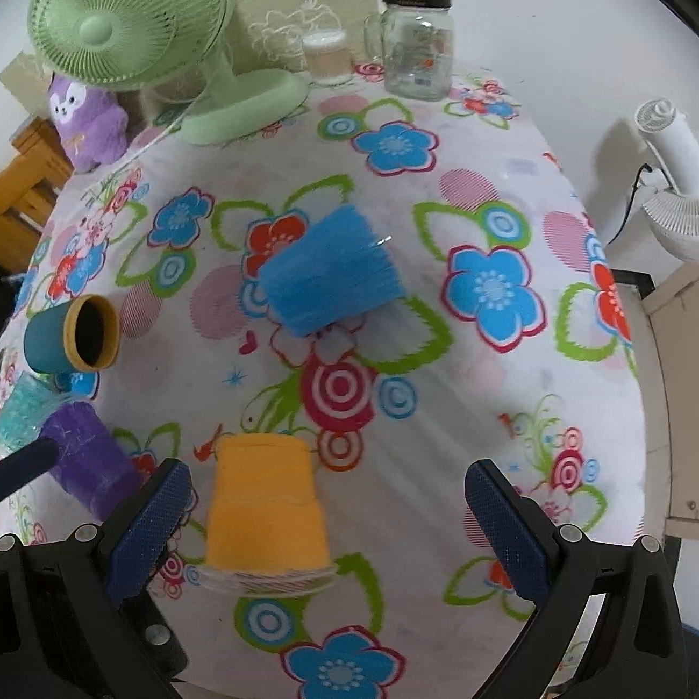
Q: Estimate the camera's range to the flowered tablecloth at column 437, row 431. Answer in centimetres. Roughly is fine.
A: 20 centimetres.
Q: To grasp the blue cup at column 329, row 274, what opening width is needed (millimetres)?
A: 75 millimetres.
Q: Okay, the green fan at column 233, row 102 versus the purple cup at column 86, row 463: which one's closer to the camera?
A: The purple cup.
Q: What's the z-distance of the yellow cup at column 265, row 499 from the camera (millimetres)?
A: 149 millimetres.
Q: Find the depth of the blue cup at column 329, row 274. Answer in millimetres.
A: 173 millimetres.
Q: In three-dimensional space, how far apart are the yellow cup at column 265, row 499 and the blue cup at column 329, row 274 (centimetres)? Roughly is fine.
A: 12 centimetres.
